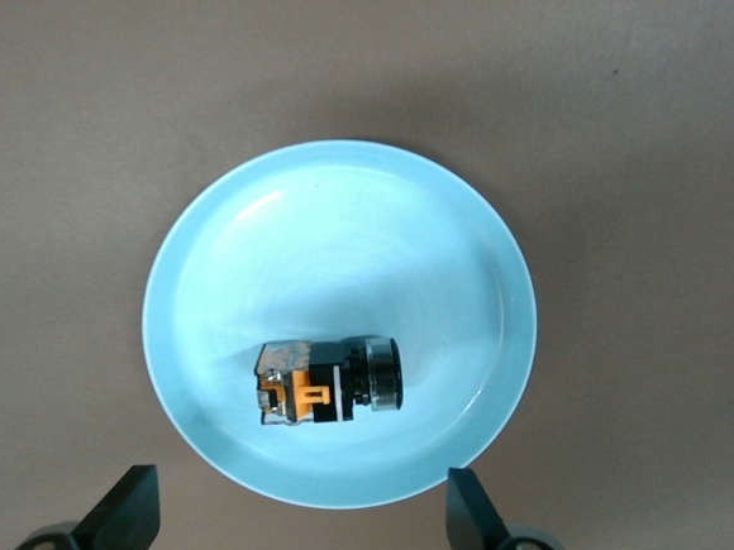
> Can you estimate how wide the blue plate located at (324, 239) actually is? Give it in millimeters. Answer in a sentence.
The width across the blue plate located at (324, 239) works out to 184mm.
